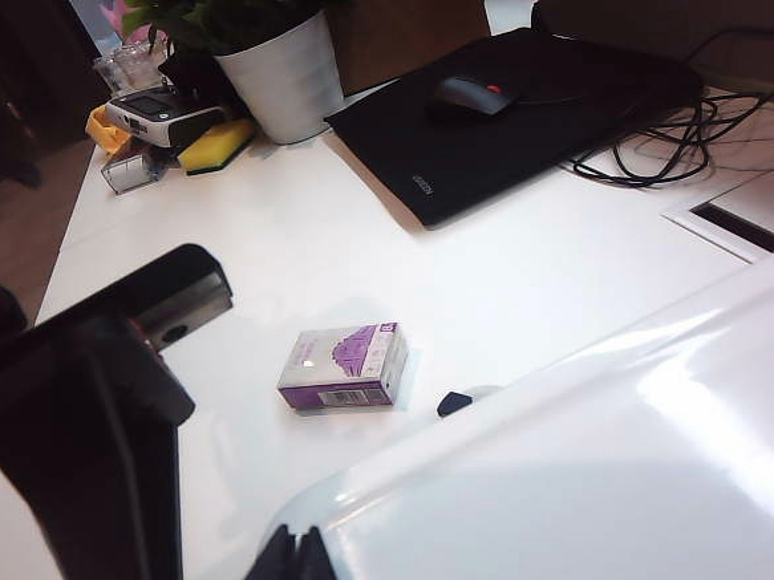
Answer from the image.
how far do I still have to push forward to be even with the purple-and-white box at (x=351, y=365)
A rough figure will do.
Around 25 cm forward.
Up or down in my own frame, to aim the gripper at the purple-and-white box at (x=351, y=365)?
Go down.
